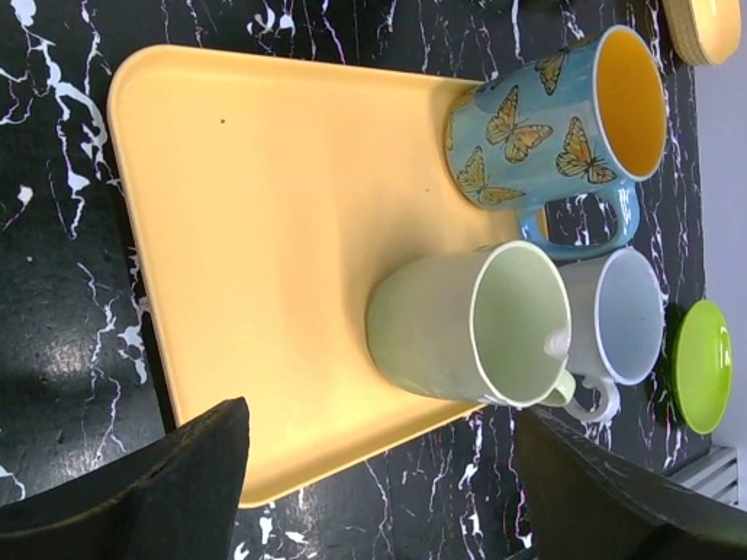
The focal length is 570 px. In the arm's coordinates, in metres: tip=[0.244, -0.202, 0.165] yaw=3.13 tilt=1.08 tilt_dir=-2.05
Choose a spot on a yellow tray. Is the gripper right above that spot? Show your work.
Yellow tray: at (260, 209)
Where the gripper would land: (180, 394)
Offset right in the picture ≈ 0.042 m
Offset up in the picture ≈ 0.095 m
Picture right, in the arm's axes = (cos(yaw), sin(yaw)) = (cos(3.13), sin(3.13)) = (-1.000, 0.012)
Picture up, in the arm's axes = (-sin(yaw), cos(yaw)) = (-0.012, -1.000)
Move = offset right × picture right + offset up × picture up = 0.042 × (-1.000, 0.012) + 0.095 × (-0.012, -1.000) = (-0.043, -0.094) m
Target = tip + move = (0.244, -0.202) + (-0.043, -0.094) = (0.201, -0.296) m
Length of the move = √((-0.043)² + (-0.094)²) = 0.103 m
Lined up (within 0.02 m)? 0.103 ≥ 0.02, so no
